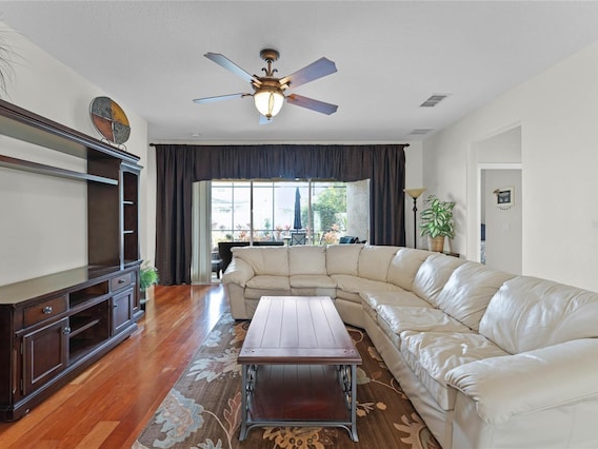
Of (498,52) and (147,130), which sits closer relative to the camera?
(498,52)

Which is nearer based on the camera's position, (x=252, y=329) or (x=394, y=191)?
(x=252, y=329)

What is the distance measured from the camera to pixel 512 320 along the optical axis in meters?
2.08

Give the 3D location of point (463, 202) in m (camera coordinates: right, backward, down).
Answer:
(2.40, -4.87, -0.32)

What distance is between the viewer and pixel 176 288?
5764mm

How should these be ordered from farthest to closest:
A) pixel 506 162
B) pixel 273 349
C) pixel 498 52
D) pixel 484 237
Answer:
pixel 484 237, pixel 506 162, pixel 498 52, pixel 273 349

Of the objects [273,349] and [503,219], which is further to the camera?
[503,219]

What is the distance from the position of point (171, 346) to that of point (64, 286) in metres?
1.16

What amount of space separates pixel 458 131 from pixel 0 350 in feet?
18.3

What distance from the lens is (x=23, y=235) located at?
2694mm

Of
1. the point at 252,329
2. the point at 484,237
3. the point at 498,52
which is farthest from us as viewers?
the point at 484,237

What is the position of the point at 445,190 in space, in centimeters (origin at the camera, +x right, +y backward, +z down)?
(239, -544, -56)

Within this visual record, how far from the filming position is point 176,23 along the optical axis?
7.92ft

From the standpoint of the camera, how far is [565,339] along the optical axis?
1702 mm

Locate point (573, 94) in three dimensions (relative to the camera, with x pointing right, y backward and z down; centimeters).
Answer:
(242, -297, -115)

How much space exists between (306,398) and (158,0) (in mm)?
2755

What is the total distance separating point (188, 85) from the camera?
353 cm

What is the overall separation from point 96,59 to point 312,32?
1988mm

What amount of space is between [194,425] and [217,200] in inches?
186

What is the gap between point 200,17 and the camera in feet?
7.69

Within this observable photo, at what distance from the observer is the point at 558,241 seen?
316 cm

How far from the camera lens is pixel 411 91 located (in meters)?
3.76

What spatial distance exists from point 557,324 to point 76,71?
14.3ft
